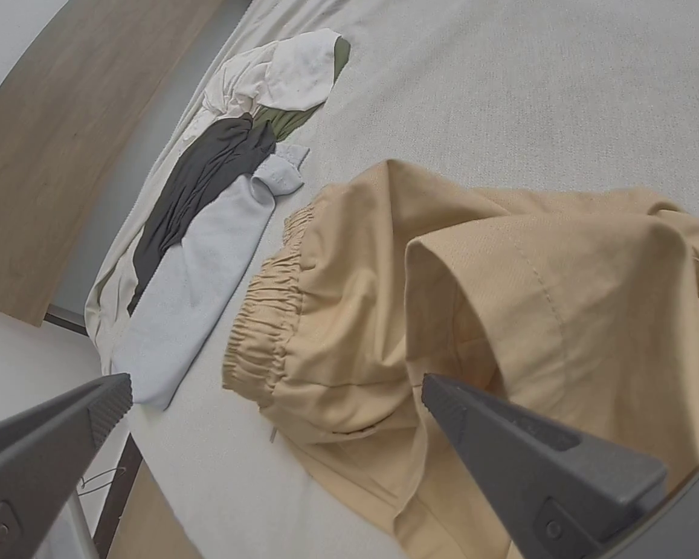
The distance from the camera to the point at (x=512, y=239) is 8.2 centimeters.
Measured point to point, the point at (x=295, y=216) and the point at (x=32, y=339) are 94.8 centimeters apart.
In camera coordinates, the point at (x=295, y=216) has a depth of 23.2 centimeters.
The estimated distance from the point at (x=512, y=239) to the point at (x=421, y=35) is 32.8 centimeters.
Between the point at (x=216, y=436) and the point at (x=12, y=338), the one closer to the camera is the point at (x=216, y=436).
